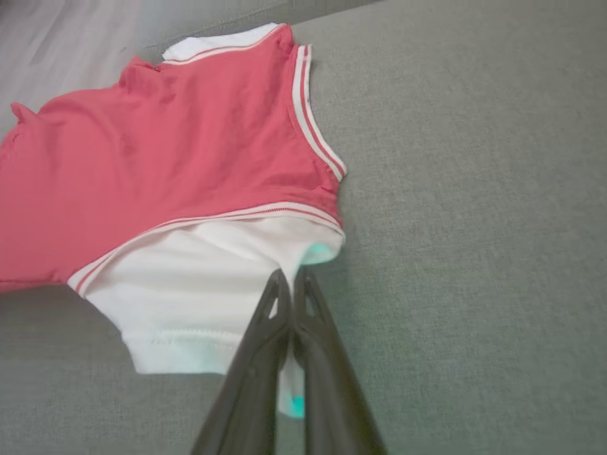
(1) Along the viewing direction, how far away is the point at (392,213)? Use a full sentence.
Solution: The estimated depth of the point at (392,213) from the camera is 220 millimetres.
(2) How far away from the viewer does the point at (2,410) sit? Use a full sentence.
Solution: The z-distance from the camera to the point at (2,410) is 211 millimetres.
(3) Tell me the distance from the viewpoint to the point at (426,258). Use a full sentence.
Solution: Relative to the camera, the point at (426,258) sits at a depth of 203 millimetres.
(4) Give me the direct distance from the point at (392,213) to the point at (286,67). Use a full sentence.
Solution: The Euclidean distance from the point at (392,213) to the point at (286,67) measures 190 millimetres.
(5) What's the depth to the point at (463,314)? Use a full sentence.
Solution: The point at (463,314) is at a depth of 185 millimetres.
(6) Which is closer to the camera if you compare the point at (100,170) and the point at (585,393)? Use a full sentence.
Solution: The nearer to the camera, of the point at (100,170) and the point at (585,393), is the point at (585,393).
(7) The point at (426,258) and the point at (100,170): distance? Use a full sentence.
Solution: The direct distance between the point at (426,258) and the point at (100,170) works out to 297 millimetres.
